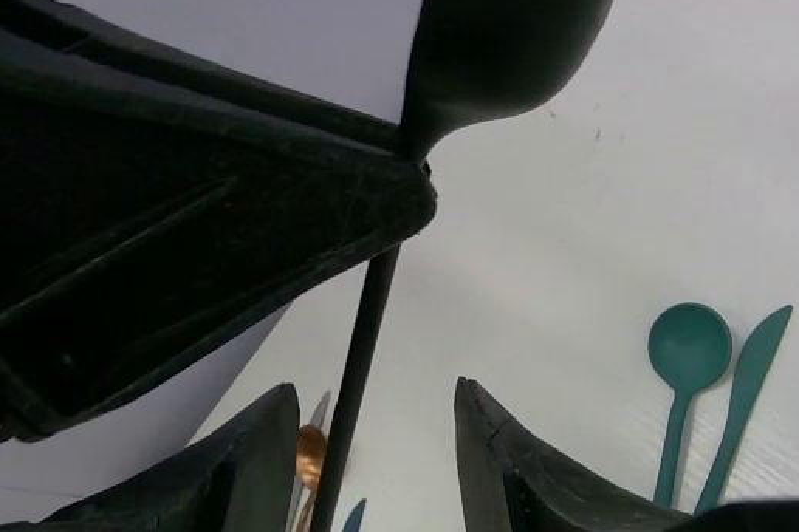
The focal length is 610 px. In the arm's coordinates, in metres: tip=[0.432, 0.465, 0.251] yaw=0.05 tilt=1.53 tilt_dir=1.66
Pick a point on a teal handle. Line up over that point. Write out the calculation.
Teal handle: at (682, 401)
Spot straight below the gripper: (376, 395)
Offset right in the picture ≈ 0.028 m
Offset up in the picture ≈ 0.076 m
Picture right, in the arm's axes = (cos(yaw), sin(yaw)) = (cos(0.05), sin(0.05)) = (0.999, 0.050)
Picture up, in the arm's axes = (-sin(yaw), cos(yaw)) = (-0.050, 0.999)
Move = offset right · picture right + offset up · picture up = 0.028 · (0.999, 0.050) + 0.076 · (-0.050, 0.999) = (0.024, 0.077) m
Target = tip + move = (0.432, 0.465) + (0.024, 0.077) = (0.456, 0.542) m
Distance to move = √(0.024² + 0.077²) = 0.081 m
Lined up already (within 0.02 m)? 0.081 ≥ 0.02, so no
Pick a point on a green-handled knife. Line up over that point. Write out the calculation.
Green-handled knife: at (757, 354)
Spot straight below the gripper: (376, 395)
Offset right in the picture ≈ 0.068 m
Offset up in the picture ≈ 0.086 m
Picture right, in the arm's axes = (cos(yaw), sin(yaw)) = (cos(0.05), sin(0.05)) = (0.999, 0.050)
Picture up, in the arm's axes = (-sin(yaw), cos(yaw)) = (-0.050, 0.999)
Move = offset right · picture right + offset up · picture up = 0.068 · (0.999, 0.050) + 0.086 · (-0.050, 0.999) = (0.064, 0.089) m
Target = tip + move = (0.432, 0.465) + (0.064, 0.089) = (0.496, 0.554) m
Distance to move = √(0.064² + 0.089²) = 0.110 m
Lined up already (within 0.02 m)? 0.110 ≥ 0.02, so no
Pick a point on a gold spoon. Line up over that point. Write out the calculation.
Gold spoon: at (310, 452)
Spot straight below the gripper: (376, 395)
Offset right in the picture ≈ -0.227 m
Offset up in the picture ≈ 0.115 m (measured parallel to the ground, though from here the point appears below the landing spot)
Picture right, in the arm's axes = (cos(yaw), sin(yaw)) = (cos(0.05), sin(0.05)) = (0.999, 0.050)
Picture up, in the arm's axes = (-sin(yaw), cos(yaw)) = (-0.050, 0.999)
Move = offset right · picture right + offset up · picture up = -0.227 · (0.999, 0.050) + 0.115 · (-0.050, 0.999) = (-0.233, 0.104) m
Target = tip + move = (0.432, 0.465) + (-0.233, 0.104) = (0.199, 0.569) m
Distance to move = √((-0.233)² + 0.104²) = 0.255 m
Lined up already (within 0.02 m)? 0.255 ≥ 0.02, so no
